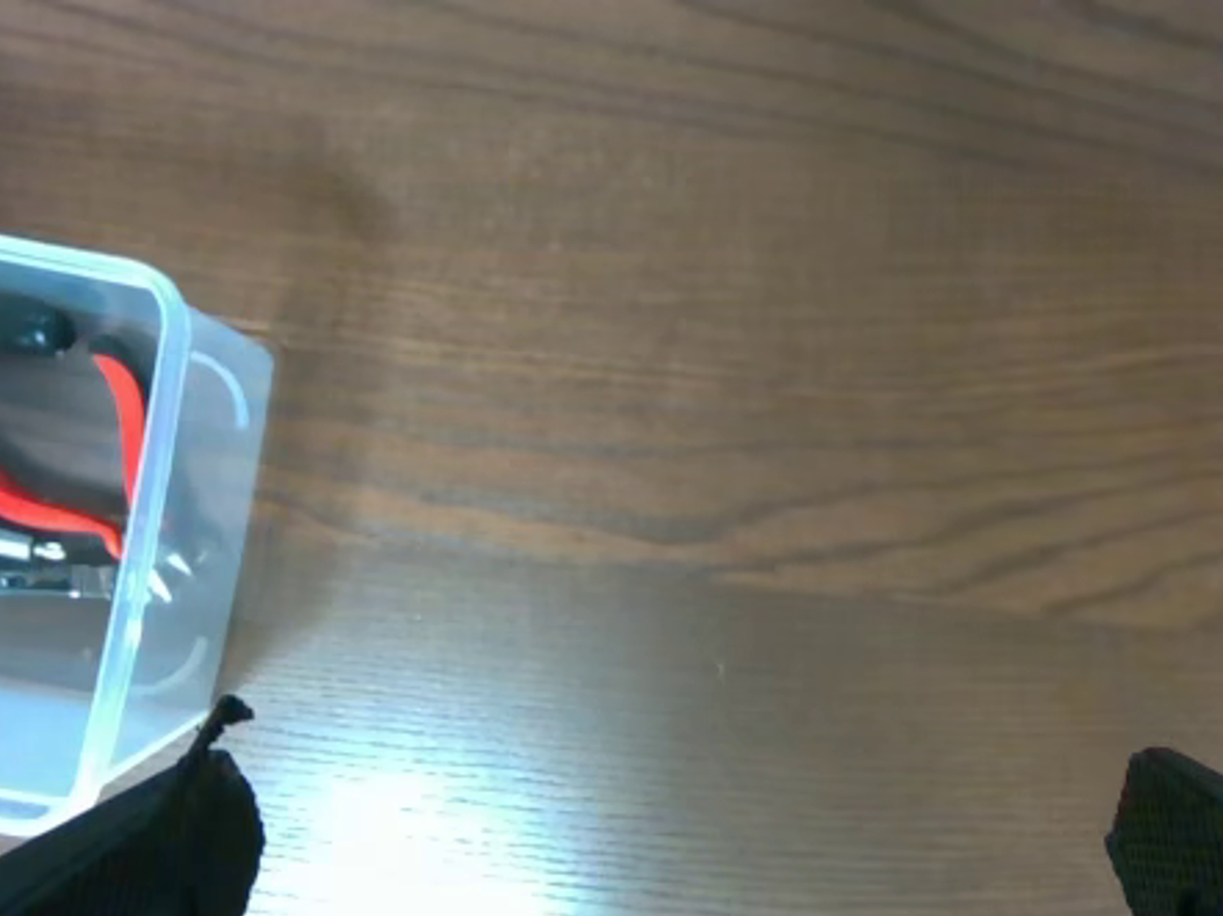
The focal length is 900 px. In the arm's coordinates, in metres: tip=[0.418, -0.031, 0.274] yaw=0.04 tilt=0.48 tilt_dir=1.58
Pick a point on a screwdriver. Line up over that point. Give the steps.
Screwdriver: at (12, 322)
Spot straight below the gripper: (668, 611)
Error right in the image ~ -0.264 m
Error up in the image ~ 0.114 m
Image right, in the arm's axes = (cos(yaw), sin(yaw)) = (cos(0.04), sin(0.04)) = (0.999, 0.040)
Image up, in the arm's axes = (-sin(yaw), cos(yaw)) = (-0.040, 0.999)
Move = error right * image right + error up * image up = -0.264 * (0.999, 0.040) + 0.114 * (-0.040, 0.999) = (-0.268, 0.103) m
Goal = tip + move = (0.418, -0.031) + (-0.268, 0.103) = (0.150, 0.072) m
Distance to move = sqrt((-0.268)**2 + 0.103**2) = 0.287 m
Lined up before moving (within 0.02 m)? 0.287 >= 0.02, so no
